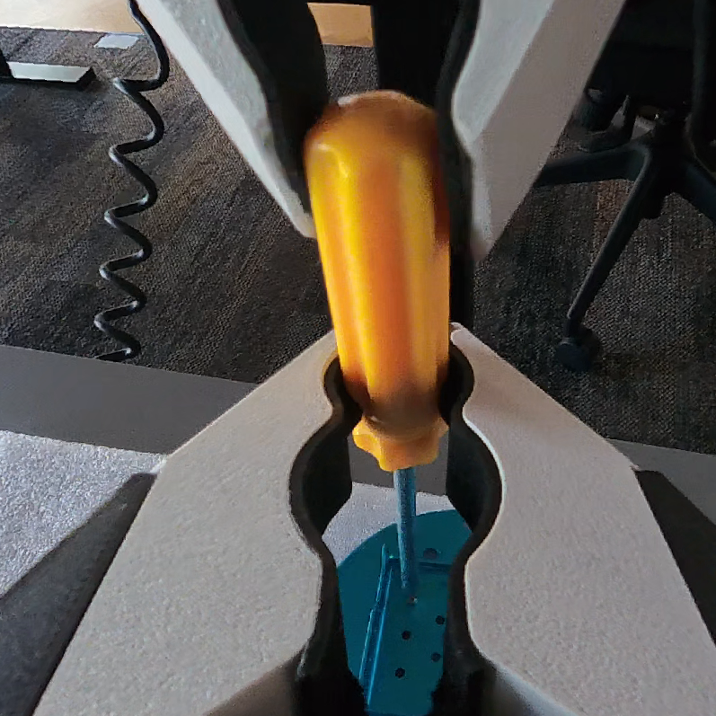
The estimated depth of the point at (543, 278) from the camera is 131 cm.
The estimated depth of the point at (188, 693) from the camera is 7 cm.
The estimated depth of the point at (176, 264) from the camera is 144 cm.
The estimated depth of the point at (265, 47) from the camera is 8 cm.
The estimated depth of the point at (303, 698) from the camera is 7 cm.
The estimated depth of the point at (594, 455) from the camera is 10 cm.
